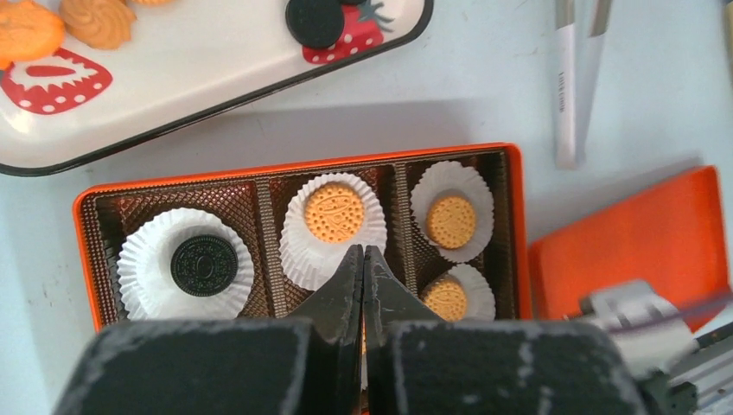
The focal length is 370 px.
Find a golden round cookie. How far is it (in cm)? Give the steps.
Position in the image: (334, 207)
Opposite edges: (334, 183), (334, 242)
Size in the image = 242 − 183 = 59 px
True size ≈ 4.8 cm
Depth = focal length × true size / size in the image = 370 × 4.8 / 59 = 30.1 cm
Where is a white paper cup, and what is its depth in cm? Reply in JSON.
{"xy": [154, 298], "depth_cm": 26.3}
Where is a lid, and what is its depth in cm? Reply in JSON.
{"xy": [653, 239], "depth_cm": 46.2}
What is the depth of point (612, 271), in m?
0.441
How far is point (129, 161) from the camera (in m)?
0.263
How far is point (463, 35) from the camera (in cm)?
34.7
